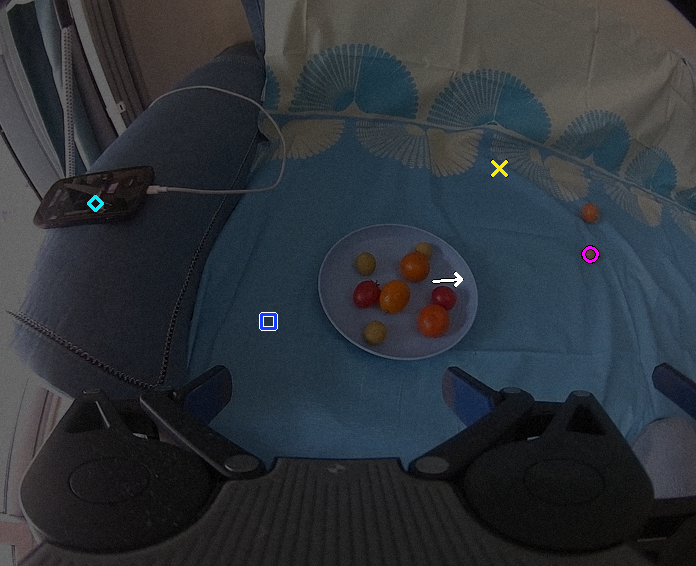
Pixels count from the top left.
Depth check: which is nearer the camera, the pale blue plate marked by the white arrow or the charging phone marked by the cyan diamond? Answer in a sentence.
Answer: The nearer to the camera, of the pale blue plate marked by the white arrow and the charging phone marked by the cyan diamond, is the charging phone.
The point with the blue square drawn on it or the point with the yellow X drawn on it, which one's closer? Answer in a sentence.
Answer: Of the point with the yellow X drawn on it and the point with the blue square drawn on it, nearest the camera position is the point with the blue square drawn on it.
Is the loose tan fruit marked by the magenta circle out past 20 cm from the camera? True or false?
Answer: True
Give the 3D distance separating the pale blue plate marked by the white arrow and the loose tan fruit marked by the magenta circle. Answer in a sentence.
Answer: Measured point to point, the pale blue plate marked by the white arrow and the loose tan fruit marked by the magenta circle are 26.8 cm apart.
